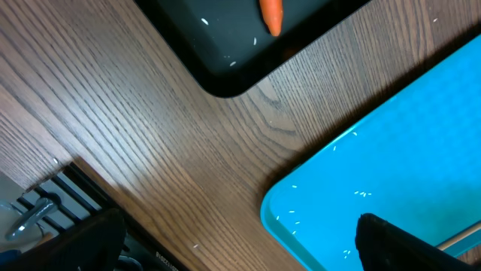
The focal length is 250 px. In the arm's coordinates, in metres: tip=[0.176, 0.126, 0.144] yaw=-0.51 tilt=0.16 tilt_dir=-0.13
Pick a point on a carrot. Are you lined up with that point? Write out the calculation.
Carrot: pixel (269, 13)
Spot straight below the gripper: (216, 109)
Offset right in the image ≈ 0.043 m
Offset up in the image ≈ 0.083 m
Image right, in the arm's axes = (cos(yaw), sin(yaw)) = (cos(-0.51), sin(-0.51)) = (0.873, -0.488)
Image up, in the arm's axes = (-sin(yaw), cos(yaw)) = (0.488, 0.873)
Move = offset right * image right + offset up * image up = 0.043 * (0.873, -0.488) + 0.083 * (0.488, 0.873) = (0.078, 0.051) m
Target = tip + move = (0.176, 0.126) + (0.078, 0.051) = (0.254, 0.177) m
Distance to move = sqrt(0.078^2 + 0.051^2) = 0.093 m
Lined up (within 0.02 m)? 0.093 >= 0.02, so no
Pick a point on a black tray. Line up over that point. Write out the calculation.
Black tray: pixel (213, 45)
Spot straight below the gripper: (216, 109)
Offset right in the image ≈ -0.002 m
Offset up in the image ≈ 0.059 m
Image right, in the arm's axes = (cos(yaw), sin(yaw)) = (cos(-0.51), sin(-0.51)) = (0.873, -0.488)
Image up, in the arm's axes = (-sin(yaw), cos(yaw)) = (0.488, 0.873)
Move = offset right * image right + offset up * image up = -0.002 * (0.873, -0.488) + 0.059 * (0.488, 0.873) = (0.027, 0.052) m
Target = tip + move = (0.176, 0.126) + (0.027, 0.052) = (0.203, 0.178) m
Distance to move = sqrt(0.027^2 + 0.052^2) = 0.059 m
Lined up before the move (within 0.02 m)? 0.059 >= 0.02, so no
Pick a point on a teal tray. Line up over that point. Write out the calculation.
Teal tray: pixel (403, 158)
Spot straight below the gripper: (216, 109)
Offset right in the image ≈ 0.218 m
Offset up in the image ≈ -0.067 m
Image right, in the arm's axes = (cos(yaw), sin(yaw)) = (cos(-0.51), sin(-0.51)) = (0.873, -0.488)
Image up, in the arm's axes = (-sin(yaw), cos(yaw)) = (0.488, 0.873)
Move = offset right * image right + offset up * image up = 0.218 * (0.873, -0.488) + (-0.067) * (0.488, 0.873) = (0.158, -0.165) m
Target = tip + move = (0.176, 0.126) + (0.158, -0.165) = (0.334, -0.039) m
Distance to move = sqrt(0.158^2 + (-0.165)^2) = 0.228 m
Lined up before the move (within 0.02 m)? 0.228 >= 0.02, so no
